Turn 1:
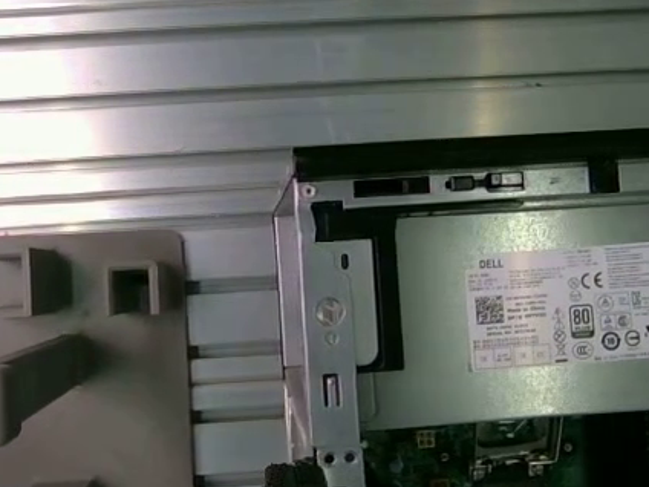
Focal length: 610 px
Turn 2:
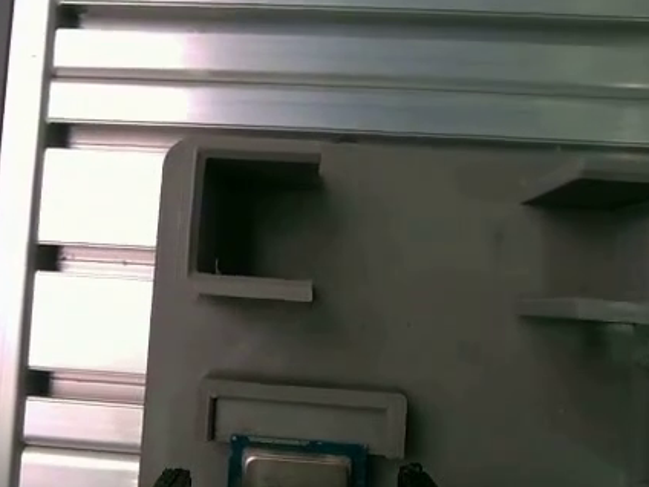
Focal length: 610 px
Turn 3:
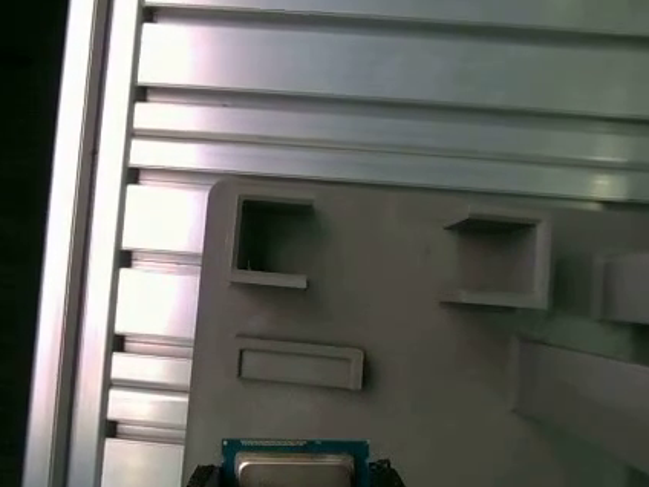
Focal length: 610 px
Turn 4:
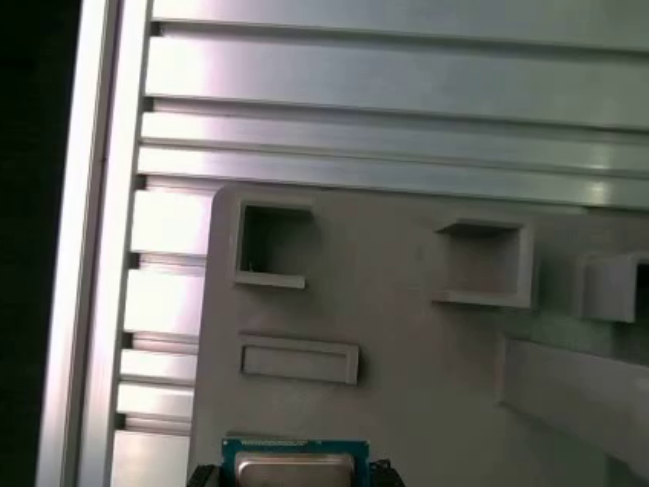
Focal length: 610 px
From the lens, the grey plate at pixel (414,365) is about 29.3 cm away.
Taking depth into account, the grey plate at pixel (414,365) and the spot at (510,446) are 5.9 cm apart.
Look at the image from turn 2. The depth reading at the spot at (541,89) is 19.7 cm.
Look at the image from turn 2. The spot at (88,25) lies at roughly 19.5 cm from the camera.
